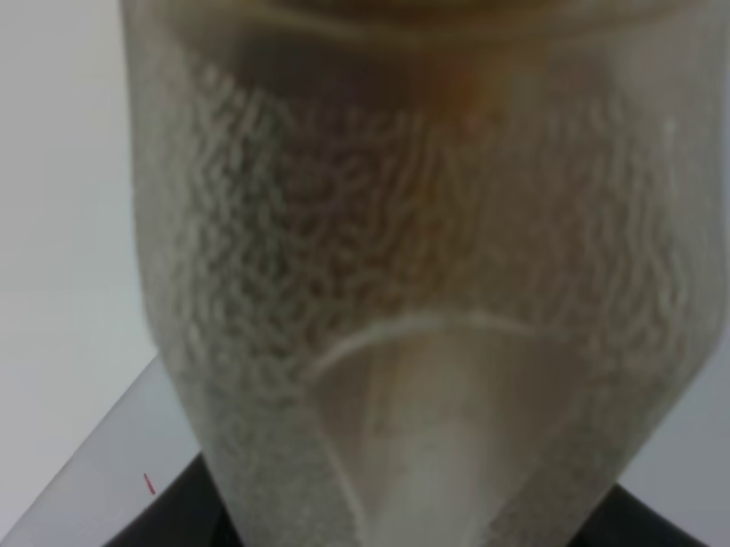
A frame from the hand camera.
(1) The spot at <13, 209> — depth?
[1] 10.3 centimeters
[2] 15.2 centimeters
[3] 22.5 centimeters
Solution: [3]
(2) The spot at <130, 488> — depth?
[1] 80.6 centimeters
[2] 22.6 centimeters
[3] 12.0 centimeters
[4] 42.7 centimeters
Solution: [4]
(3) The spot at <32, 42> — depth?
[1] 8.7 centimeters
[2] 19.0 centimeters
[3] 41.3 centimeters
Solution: [2]
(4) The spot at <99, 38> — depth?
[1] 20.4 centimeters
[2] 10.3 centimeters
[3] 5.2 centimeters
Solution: [1]
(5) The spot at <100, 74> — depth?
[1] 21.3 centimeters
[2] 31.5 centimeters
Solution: [1]
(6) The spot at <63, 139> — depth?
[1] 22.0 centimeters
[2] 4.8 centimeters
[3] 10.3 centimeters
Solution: [1]
